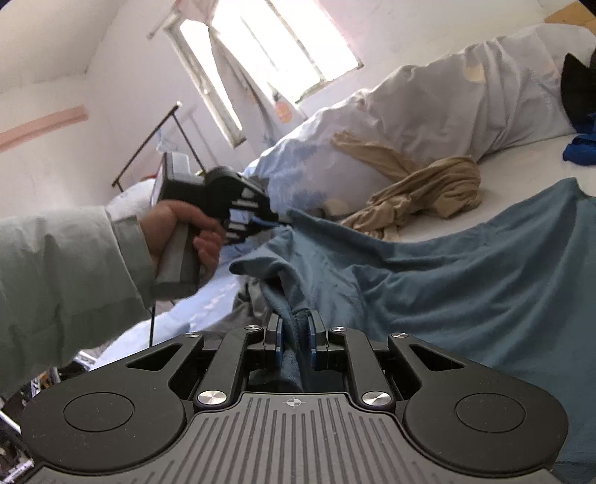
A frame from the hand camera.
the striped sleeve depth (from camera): Not in this picture.
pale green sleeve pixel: <63, 283>
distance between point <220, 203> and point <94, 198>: 209.3 centimetres.
